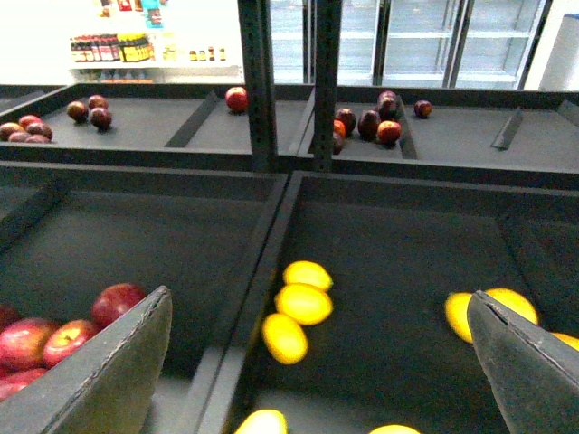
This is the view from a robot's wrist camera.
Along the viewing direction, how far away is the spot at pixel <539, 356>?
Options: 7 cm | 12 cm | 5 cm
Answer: 7 cm
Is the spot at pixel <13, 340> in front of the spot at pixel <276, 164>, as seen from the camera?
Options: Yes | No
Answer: Yes
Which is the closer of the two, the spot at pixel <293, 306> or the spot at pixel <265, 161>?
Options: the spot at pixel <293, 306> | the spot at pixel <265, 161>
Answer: the spot at pixel <293, 306>
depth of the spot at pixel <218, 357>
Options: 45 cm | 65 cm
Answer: 45 cm
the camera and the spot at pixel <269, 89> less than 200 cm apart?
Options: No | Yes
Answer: Yes
